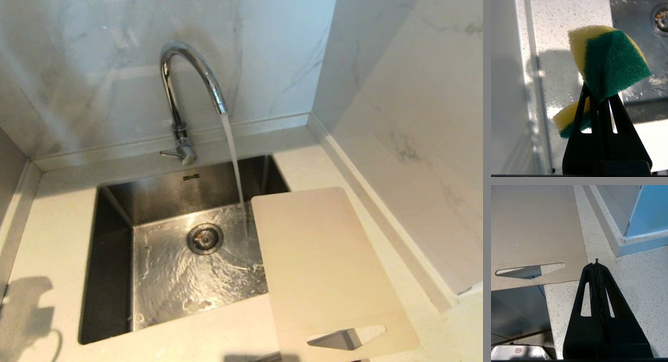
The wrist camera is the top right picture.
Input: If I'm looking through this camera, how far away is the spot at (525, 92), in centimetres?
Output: 23.2 cm
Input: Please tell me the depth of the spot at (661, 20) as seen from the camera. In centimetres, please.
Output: 55.8 cm
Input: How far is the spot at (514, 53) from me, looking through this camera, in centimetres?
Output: 21.3 cm
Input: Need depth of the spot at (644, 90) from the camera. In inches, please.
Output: 21.1 in
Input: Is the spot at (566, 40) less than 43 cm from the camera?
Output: yes
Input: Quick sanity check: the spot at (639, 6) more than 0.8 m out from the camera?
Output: no
